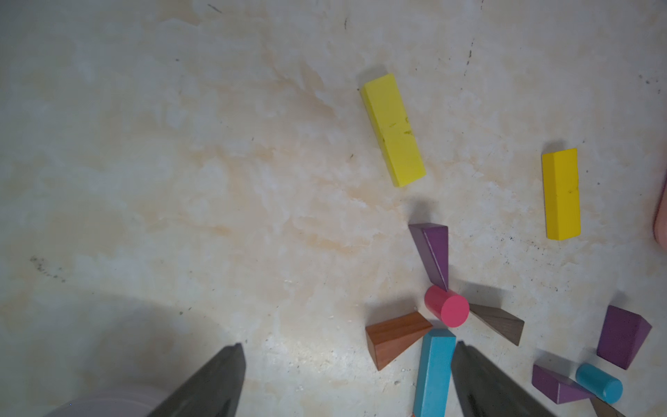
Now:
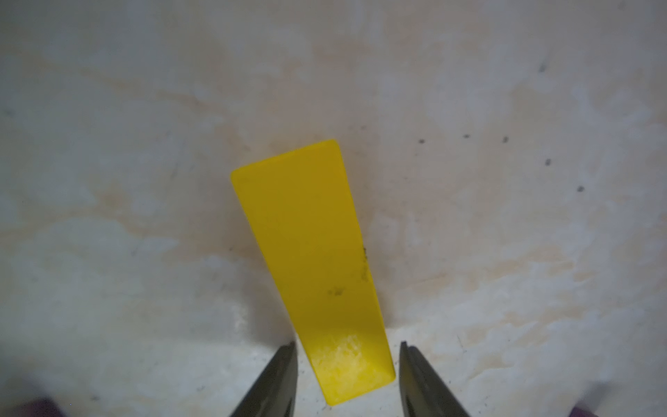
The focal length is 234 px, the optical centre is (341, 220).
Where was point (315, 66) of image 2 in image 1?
[530, 132]
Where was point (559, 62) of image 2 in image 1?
[587, 140]
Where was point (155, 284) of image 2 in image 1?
[479, 184]
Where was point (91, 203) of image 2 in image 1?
[474, 157]
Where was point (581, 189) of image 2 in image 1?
[598, 181]
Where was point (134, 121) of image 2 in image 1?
[490, 138]
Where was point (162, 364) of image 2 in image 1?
[470, 215]
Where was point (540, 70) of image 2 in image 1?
[582, 141]
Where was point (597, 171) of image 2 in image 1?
[602, 176]
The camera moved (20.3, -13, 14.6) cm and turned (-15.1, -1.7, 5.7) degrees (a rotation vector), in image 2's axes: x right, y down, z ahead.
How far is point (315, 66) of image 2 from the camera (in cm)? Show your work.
In image 1: (530, 132)
Lens distortion: small, but non-square pixels can throw off triangulation
Depth ≈ 6.4 cm
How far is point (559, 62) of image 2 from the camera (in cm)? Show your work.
In image 1: (587, 140)
Lens distortion: small, but non-square pixels can throw off triangulation
Depth ≈ 7.7 cm
